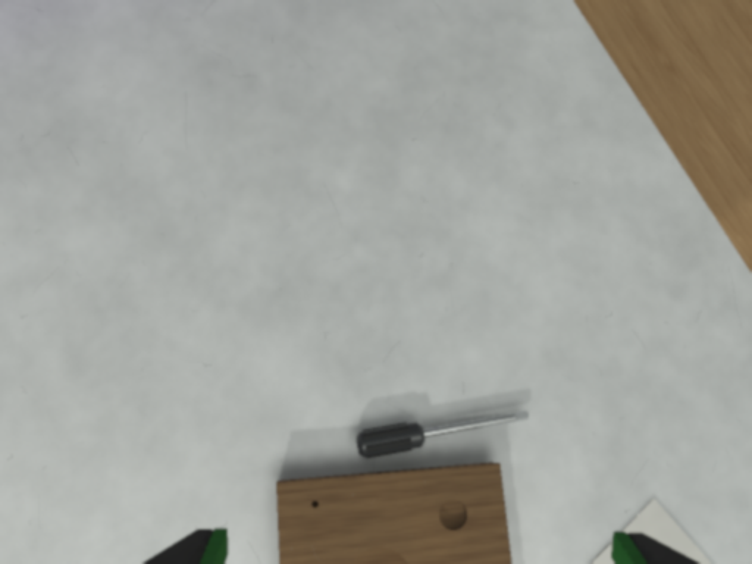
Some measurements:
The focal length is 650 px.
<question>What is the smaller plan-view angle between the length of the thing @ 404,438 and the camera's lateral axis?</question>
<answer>approx. 10 degrees</answer>
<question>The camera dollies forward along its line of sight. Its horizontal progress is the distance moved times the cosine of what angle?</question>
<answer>approx. 75 degrees</answer>
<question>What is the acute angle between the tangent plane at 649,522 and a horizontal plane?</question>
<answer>approx. 0 degrees</answer>
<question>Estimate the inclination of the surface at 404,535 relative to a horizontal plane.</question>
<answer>approx. 0 degrees</answer>
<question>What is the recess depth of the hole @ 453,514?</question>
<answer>approx. 0.007 metres</answer>
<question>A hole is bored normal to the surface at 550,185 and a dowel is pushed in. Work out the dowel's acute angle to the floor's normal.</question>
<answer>approx. 0 degrees</answer>
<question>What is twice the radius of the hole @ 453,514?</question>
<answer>approx. 0.019 metres</answer>
